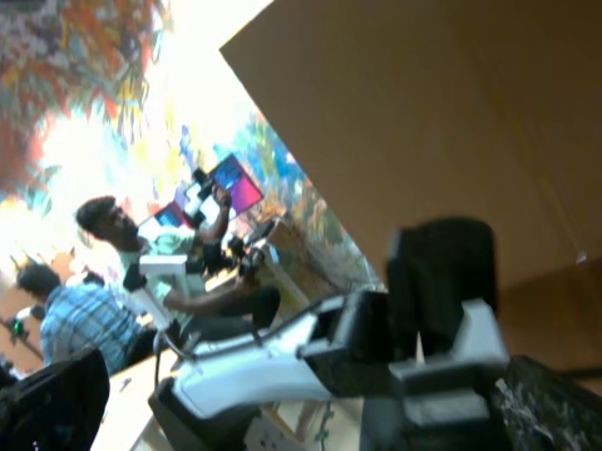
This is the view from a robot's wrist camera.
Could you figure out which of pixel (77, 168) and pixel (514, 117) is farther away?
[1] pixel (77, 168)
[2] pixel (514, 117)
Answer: 1
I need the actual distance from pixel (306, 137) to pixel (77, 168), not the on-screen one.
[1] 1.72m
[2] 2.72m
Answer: 2
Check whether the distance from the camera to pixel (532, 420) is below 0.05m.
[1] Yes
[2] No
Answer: 2
